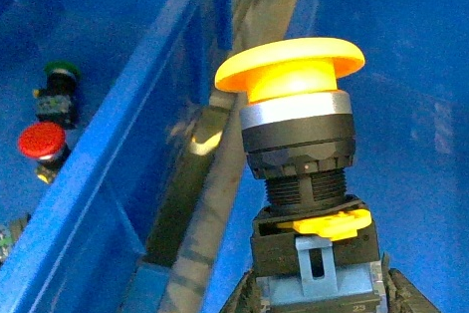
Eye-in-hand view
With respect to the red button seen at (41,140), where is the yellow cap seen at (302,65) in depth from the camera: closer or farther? Closer
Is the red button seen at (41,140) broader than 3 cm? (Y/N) Y
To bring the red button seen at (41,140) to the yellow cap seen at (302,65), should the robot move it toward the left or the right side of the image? Right
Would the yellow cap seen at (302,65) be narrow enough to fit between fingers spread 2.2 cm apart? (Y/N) Y
